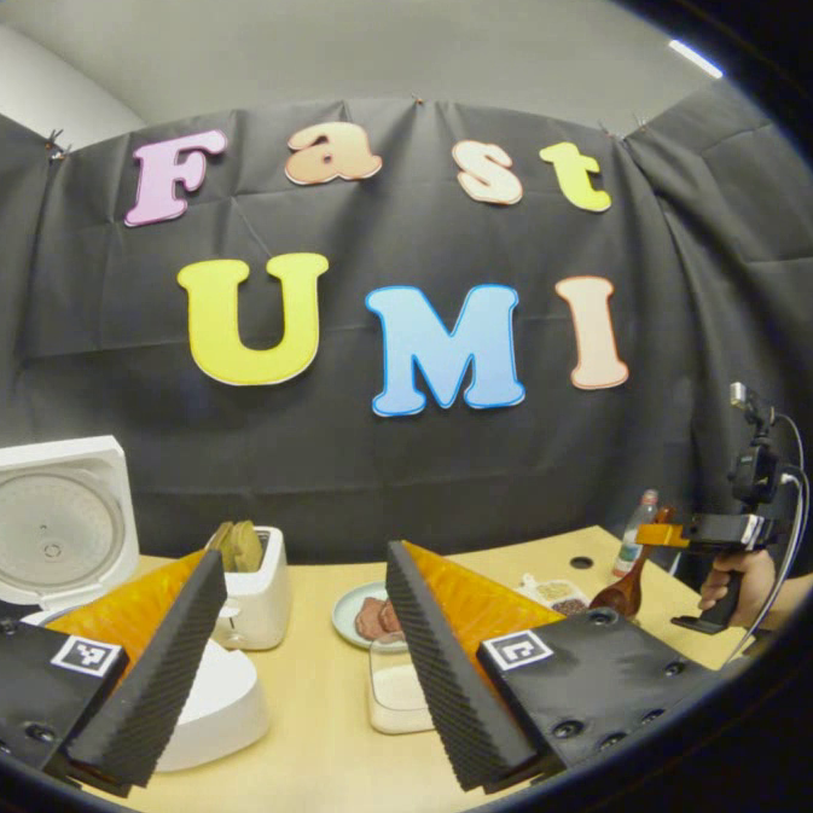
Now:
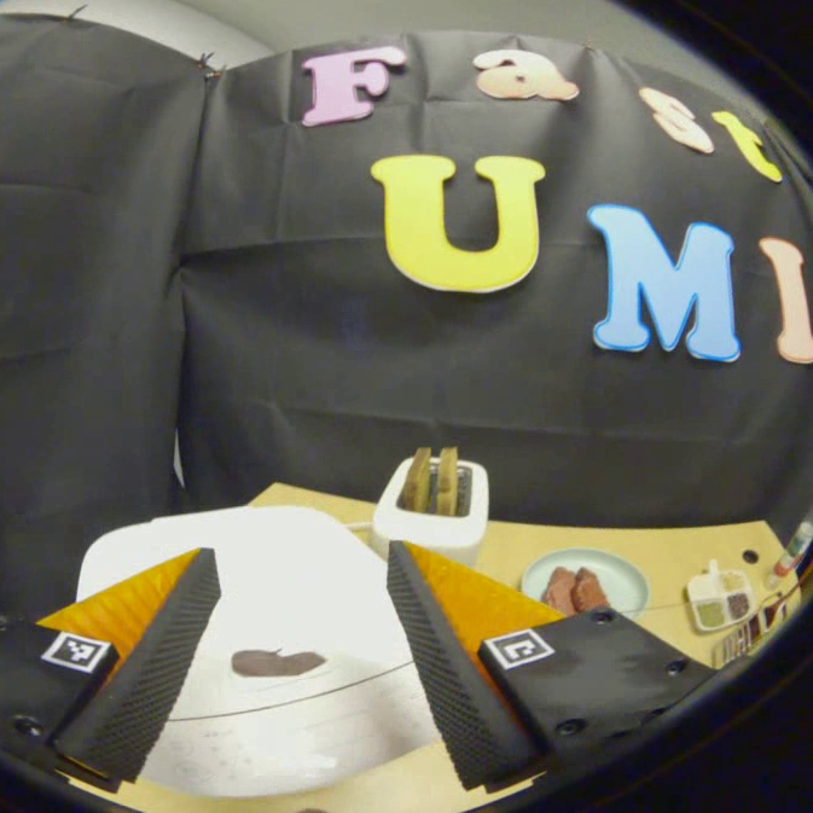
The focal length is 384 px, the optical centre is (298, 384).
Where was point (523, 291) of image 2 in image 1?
[312, 376]
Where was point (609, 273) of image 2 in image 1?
[385, 351]
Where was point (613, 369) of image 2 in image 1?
[397, 430]
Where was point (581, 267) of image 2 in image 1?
[362, 348]
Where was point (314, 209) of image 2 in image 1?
[130, 315]
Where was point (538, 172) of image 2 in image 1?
[322, 265]
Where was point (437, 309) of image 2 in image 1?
[239, 399]
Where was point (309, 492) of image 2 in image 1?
[158, 558]
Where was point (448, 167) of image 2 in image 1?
[243, 270]
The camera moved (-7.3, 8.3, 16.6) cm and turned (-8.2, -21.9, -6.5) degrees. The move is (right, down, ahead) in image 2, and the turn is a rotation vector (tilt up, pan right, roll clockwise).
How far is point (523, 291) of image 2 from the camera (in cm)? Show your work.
Same point in image 1: (312, 376)
Lens distortion: too large to triangulate
Depth ≈ 60.3 cm
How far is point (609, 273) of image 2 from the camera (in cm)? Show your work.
Same point in image 1: (385, 351)
Lens distortion: too large to triangulate
Depth ≈ 50.8 cm
